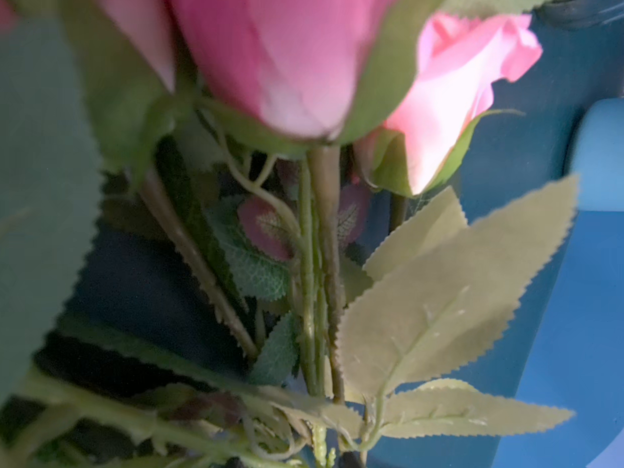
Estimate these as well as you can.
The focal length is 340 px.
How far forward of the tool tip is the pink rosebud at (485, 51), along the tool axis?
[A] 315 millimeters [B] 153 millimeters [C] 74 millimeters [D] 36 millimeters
D
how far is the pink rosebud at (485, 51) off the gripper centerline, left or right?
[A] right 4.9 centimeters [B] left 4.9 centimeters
A
